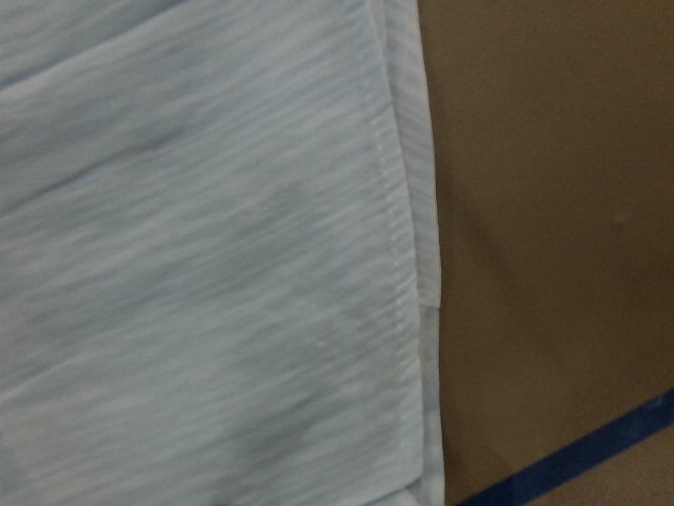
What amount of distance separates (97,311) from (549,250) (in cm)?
13.3

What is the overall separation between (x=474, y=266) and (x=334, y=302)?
43 millimetres

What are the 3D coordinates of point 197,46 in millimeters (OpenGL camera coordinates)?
(-41, 59, -140)

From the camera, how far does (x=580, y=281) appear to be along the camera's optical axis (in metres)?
0.148

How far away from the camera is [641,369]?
148 mm

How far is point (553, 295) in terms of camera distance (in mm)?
147

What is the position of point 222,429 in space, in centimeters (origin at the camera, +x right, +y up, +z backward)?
(-3.3, -5.1, -13.9)

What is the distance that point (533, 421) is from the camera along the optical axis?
0.480 feet

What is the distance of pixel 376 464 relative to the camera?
0.142m

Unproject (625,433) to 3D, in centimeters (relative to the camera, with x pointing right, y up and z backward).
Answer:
(8.7, -5.6, -14.8)

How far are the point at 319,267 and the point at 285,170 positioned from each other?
0.098 ft

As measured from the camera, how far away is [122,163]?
0.454 feet

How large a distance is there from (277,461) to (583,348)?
0.097 metres

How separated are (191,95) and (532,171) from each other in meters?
0.103

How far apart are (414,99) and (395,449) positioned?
0.103 m

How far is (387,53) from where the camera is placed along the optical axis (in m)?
0.144

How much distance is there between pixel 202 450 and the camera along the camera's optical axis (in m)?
0.139

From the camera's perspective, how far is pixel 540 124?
5.80 inches
